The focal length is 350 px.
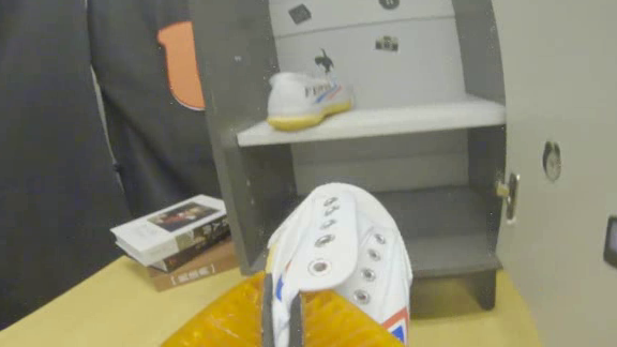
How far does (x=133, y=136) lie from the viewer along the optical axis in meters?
1.055

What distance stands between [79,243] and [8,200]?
30.2cm

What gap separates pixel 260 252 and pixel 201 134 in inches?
25.04

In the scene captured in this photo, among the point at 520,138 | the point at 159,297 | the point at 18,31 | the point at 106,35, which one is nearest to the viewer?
the point at 520,138

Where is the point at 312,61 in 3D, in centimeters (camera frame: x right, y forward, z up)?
(1.0, 63.1, 24.1)

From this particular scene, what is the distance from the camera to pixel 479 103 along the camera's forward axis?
0.454 metres

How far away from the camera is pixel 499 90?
1.353 feet

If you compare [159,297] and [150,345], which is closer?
[150,345]

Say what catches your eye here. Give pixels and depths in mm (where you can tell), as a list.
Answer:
- desk [92, 331]: 490 mm
- shoe cabinet [221, 15]: 420 mm
- white shelf [392, 120]: 401 mm
- open door [606, 15]
- white shoe [344, 252]

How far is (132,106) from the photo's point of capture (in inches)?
39.68

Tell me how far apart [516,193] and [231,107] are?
1.190ft

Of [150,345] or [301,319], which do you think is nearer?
[301,319]

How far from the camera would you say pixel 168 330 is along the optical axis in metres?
0.494

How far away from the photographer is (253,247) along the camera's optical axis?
46.3 cm

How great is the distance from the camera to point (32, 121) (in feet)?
2.698

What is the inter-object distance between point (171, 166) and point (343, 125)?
81.3 cm

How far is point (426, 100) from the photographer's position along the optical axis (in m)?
0.605

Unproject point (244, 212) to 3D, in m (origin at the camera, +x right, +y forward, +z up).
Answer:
(-0.083, 0.453, -0.060)
